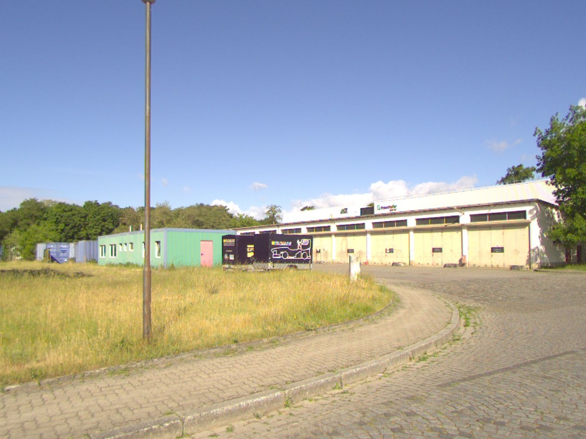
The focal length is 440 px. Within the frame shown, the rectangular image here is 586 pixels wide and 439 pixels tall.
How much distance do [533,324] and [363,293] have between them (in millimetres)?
3843

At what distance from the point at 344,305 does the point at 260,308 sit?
2439mm

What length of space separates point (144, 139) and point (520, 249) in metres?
40.3

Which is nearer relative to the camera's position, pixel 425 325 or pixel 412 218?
pixel 425 325

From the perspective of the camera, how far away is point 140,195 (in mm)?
5976

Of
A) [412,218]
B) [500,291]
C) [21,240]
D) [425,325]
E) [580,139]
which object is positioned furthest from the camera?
[21,240]

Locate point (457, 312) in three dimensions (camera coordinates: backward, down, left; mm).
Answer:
(-11178, 2198, -3961)

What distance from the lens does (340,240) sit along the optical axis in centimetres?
5698

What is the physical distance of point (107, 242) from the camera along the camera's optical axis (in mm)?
39116

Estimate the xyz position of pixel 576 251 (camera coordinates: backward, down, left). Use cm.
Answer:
(-4393, 297, -2604)

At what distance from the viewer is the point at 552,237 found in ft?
136

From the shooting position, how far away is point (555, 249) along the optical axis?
4154cm

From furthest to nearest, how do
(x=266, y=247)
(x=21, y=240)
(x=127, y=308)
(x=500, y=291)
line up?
(x=21, y=240)
(x=266, y=247)
(x=500, y=291)
(x=127, y=308)

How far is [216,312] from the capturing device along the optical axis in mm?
8050

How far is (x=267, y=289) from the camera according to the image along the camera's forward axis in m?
10.7

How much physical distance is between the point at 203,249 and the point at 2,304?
23.1 metres

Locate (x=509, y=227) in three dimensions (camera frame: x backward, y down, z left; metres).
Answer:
(-40.79, 0.76, -18.76)

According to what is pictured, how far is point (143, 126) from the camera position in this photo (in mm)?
5940

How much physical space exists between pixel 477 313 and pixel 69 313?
9377mm

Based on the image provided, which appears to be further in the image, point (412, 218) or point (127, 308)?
point (412, 218)

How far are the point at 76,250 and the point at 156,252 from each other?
1968 cm

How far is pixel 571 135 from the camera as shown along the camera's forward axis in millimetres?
35011
